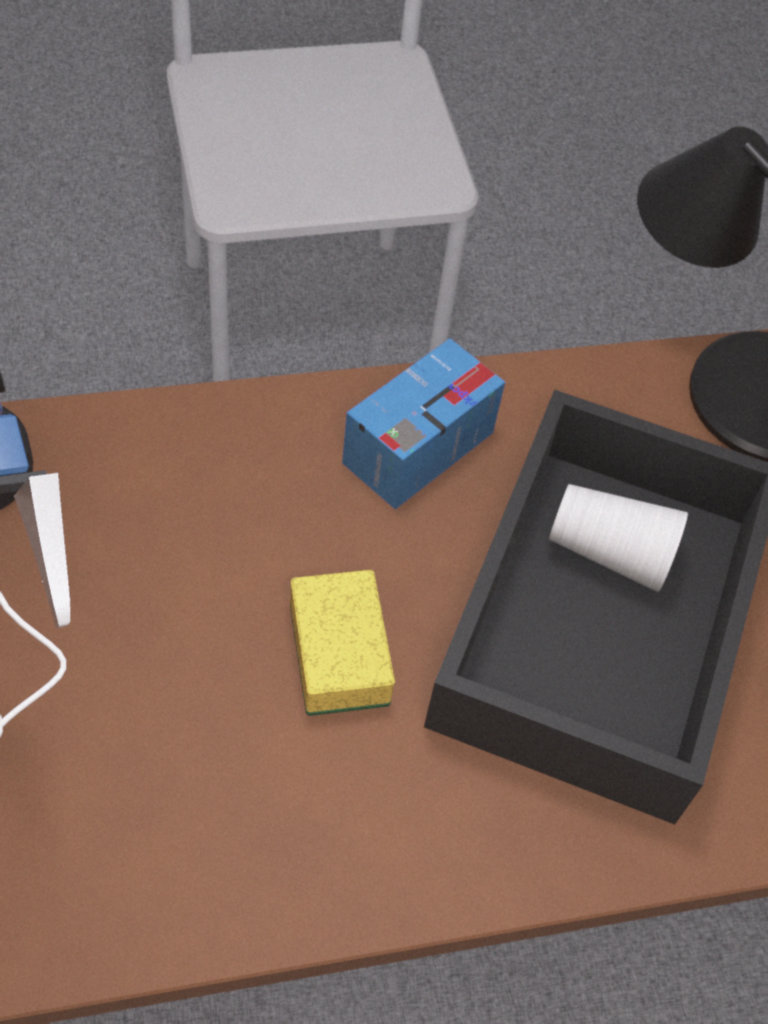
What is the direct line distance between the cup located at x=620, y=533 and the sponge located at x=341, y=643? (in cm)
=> Straight line: 24.1 cm.
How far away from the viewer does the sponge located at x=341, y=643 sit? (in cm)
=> Roughly 99.3 cm.
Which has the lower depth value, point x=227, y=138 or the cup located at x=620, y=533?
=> The cup located at x=620, y=533, it seems.
